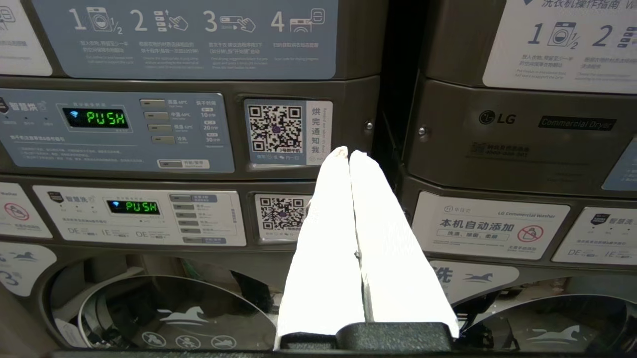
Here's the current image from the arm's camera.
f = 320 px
> Range to point column 259, row 168? Use cm. Leave out the unit.
41.7
> Range to point column 522, row 323? Use cm. Leave out the unit.
61.1
> Range to the control panels at column 115, row 131? Use cm. Leave out the unit.
38.3
> Range to point column 60, row 108? Use cm. Leave out the unit.
37.0
> Range to point column 563, row 173? Use cm. Leave out the unit.
39.3
> Range to point column 585, row 30? Use cm. Leave out the unit.
30.2
> Calculate the distance from the control panels at column 115, row 131 to point column 37, row 51. Use cm. Leave out the unit.
10.2
